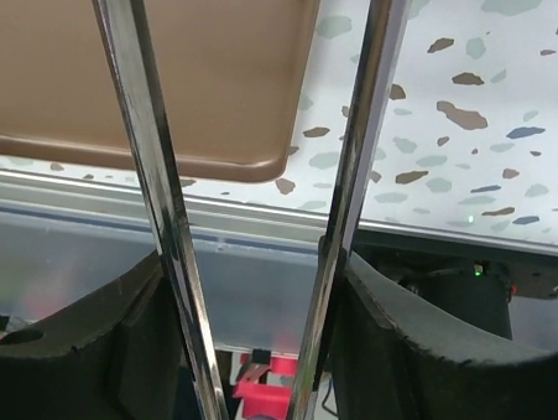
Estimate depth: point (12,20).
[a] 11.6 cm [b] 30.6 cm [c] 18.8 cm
c
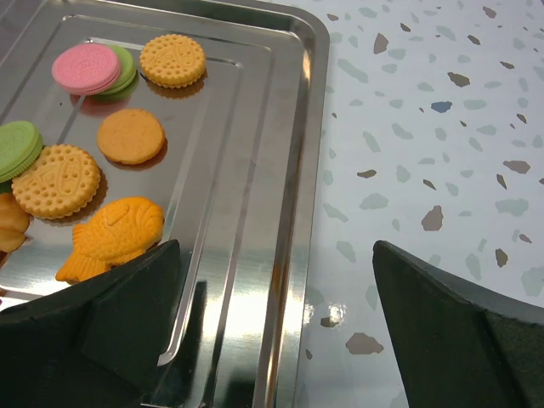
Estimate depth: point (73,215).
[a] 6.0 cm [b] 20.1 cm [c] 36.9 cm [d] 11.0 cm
b
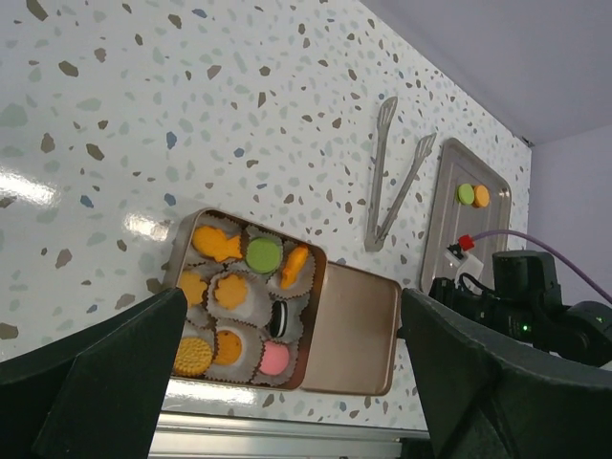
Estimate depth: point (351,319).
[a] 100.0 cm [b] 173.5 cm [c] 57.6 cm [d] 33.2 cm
c
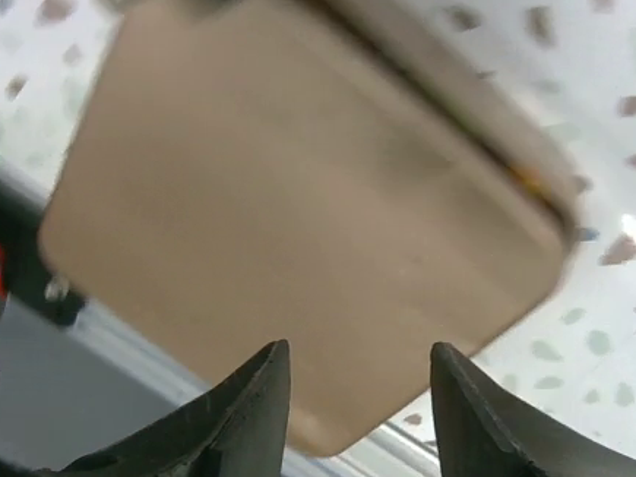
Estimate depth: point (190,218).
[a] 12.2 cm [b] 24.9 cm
b
